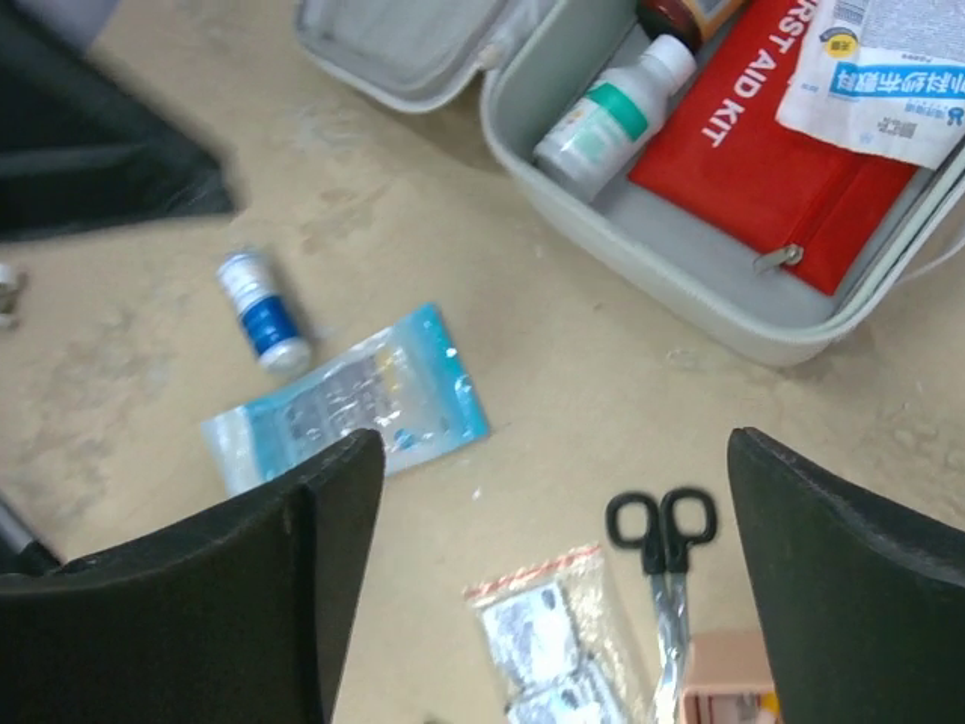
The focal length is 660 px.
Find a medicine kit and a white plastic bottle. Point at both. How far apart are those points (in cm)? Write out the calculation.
Medicine kit: pixel (406, 49), depth ≈ 37.0 cm
White plastic bottle: pixel (614, 119), depth ≈ 36.2 cm
Gap in the image plane ≈ 12.6 cm
Depth gap = 37.0 - 36.2 = 0.8 cm
Total distance = √(gap in the image plane² + depth gap²) = √(12.6² + 0.8²) = 12.6 cm
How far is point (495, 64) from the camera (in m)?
0.344
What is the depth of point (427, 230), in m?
0.436
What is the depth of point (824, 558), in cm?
9.5
